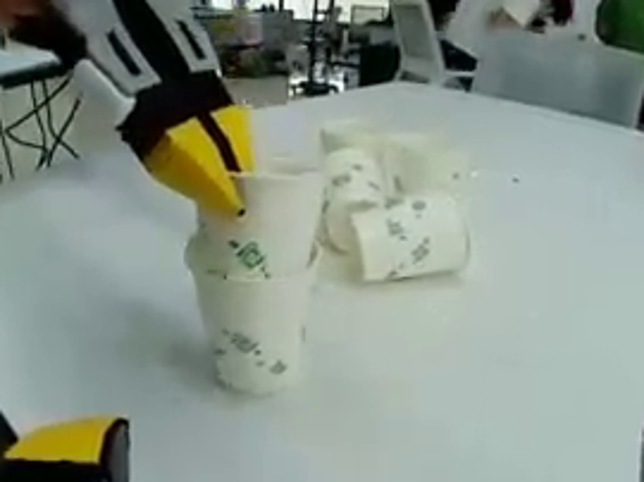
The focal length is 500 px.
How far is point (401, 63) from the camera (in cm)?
237.1
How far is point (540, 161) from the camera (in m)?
0.760
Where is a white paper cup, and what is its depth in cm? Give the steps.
Location: (423, 163)
Opposite edges: (385, 164), (466, 164)
Size in the image = 466 - 385 = 81 px
Physical size ~ 7.8 cm
Depth = focal length * physical size / size in the image = 500 * 7.8 / 81 = 48.1 cm
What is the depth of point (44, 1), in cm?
18.5
